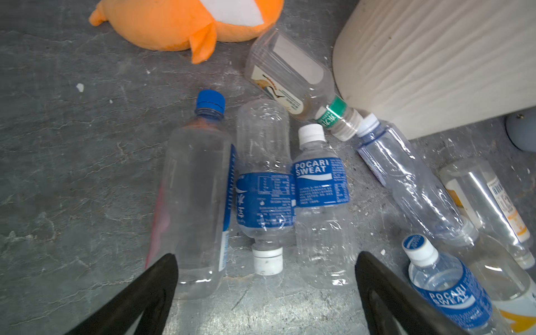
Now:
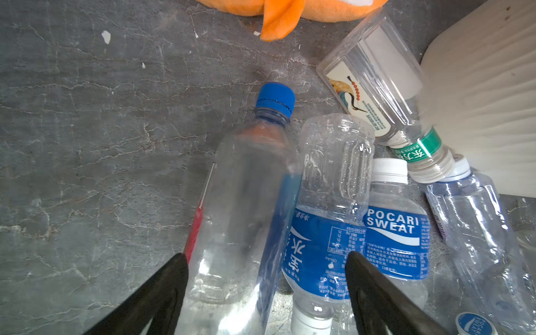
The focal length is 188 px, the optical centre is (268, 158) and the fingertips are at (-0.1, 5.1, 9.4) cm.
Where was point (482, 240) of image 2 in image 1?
[398, 171]
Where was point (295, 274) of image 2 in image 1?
[243, 220]
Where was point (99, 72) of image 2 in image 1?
[78, 113]
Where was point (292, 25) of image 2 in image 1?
[211, 48]
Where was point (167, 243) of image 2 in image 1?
[148, 227]
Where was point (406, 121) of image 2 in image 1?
[311, 95]
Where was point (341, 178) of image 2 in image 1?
[264, 143]
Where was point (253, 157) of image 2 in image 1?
[194, 142]
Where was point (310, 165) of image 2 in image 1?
[243, 140]
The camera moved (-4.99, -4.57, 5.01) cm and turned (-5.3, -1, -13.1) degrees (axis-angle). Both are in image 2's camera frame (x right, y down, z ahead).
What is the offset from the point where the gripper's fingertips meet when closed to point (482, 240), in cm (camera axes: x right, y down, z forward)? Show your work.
In image 1: (398, 171)
Lens distortion: small
Without the rotation = (398, 171) rotated by (5.3, 1, 13.1) degrees = (397, 183)
Disparity in x = 397 - 482 = -85 px
Pixels from centre = 397 - 268 = 129 px
Depth = (focal length * move right - pixels from centre * move ahead) / disparity = (188 * (-4.99) - 129 * 5.01) / (-85) = (-938.12 - 646.29) / (-85) = -1584.41 / (-85) = 18.6 cm
Right of the camera ≈ 21.3 cm
Down from the camera ≈ 7.7 cm
From the fingertips = (right, down, depth) - fingertips = (21.3, 7.7, 18.6) - (-0.1, 5.1, 9.4) = (21.4, 2.6, 9.2) cm
If I closed now, would that point be between the fingertips? no
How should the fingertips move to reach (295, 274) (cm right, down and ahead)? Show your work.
In image 1: (243, 220)
Lens distortion: small
Without the rotation = (243, 220) rotated by (5.3, 1, 13.1) degrees = (236, 195)
Disparity in y = 195 - 274 = -79 px
Pixels from centre = 195 - 158 = 37 px
Depth = (focal length * move down - pixels from centre * move ahead) / disparity = (188 * (-4.57) - 37 * 5.01) / (-79) = (-859.16 - 185.37) / (-79) = -1044.53 / (-79) = 13.2 cm
Right of the camera ≈ 1.9 cm
Down from the camera ≈ 7.7 cm
From the fingertips = (right, down, depth) - fingertips = (1.9, 7.7, 13.2) - (-0.1, 5.1, 9.4) = (2.0, 2.6, 3.8) cm
If I closed now, would that point be between the fingertips? no
